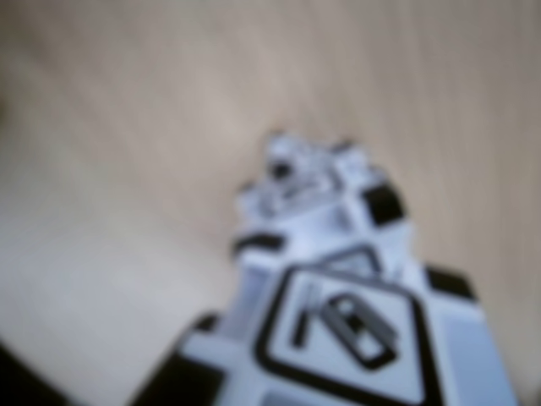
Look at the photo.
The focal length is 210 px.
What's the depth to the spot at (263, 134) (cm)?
Estimated at 14.4 centimetres.
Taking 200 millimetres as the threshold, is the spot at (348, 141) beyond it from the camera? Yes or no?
No.
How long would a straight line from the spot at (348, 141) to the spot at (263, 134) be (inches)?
Straight line: 2.4 inches.
